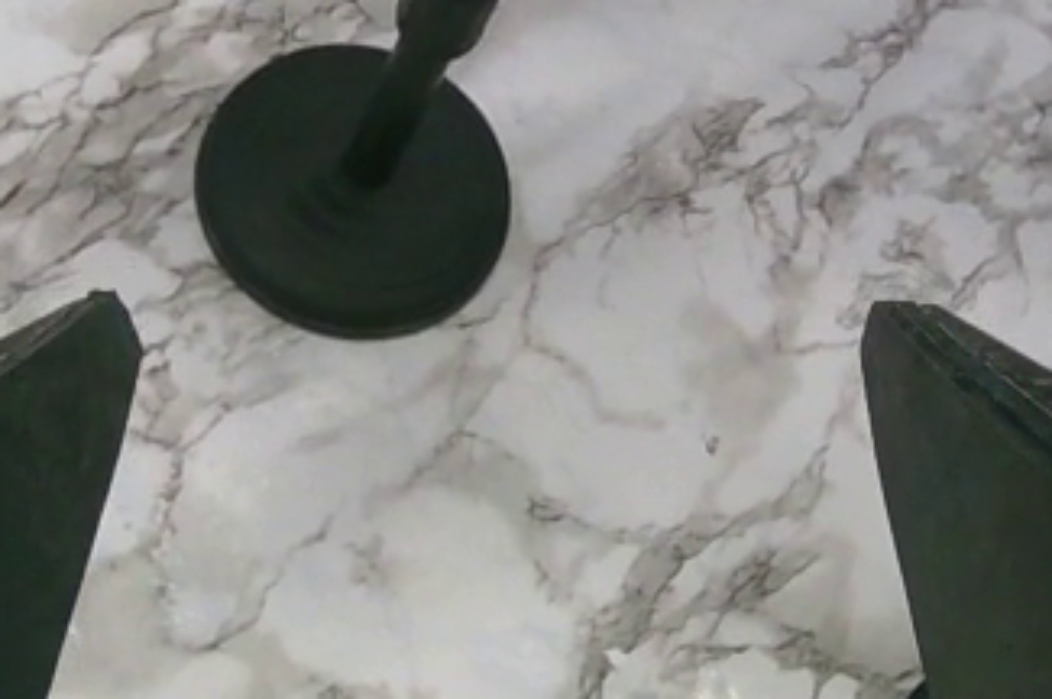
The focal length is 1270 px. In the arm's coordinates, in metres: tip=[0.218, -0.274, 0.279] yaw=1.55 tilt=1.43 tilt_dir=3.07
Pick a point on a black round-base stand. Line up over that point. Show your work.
Black round-base stand: at (344, 257)
Spot straight below the gripper: (211, 691)
Error right in the image ≈ 0.022 m
Error up in the image ≈ 0.134 m
Image right, in the arm's axes = (cos(yaw), sin(yaw)) = (cos(1.55), sin(1.55)) = (0.021, 1.000)
Image up, in the arm's axes = (-sin(yaw), cos(yaw)) = (-1.000, 0.021)
Move = error right × image right + error up × image up = 0.022 × (0.021, 1.000) + 0.134 × (-1.000, 0.021) = (-0.134, 0.025) m
Target = tip + move = (0.218, -0.274) + (-0.134, 0.025) = (0.084, -0.249) m
Length of the move = √((-0.134)² + 0.025²) = 0.136 m
Lined up before the move (within 0.02 m)? 0.136 ≥ 0.02, so no
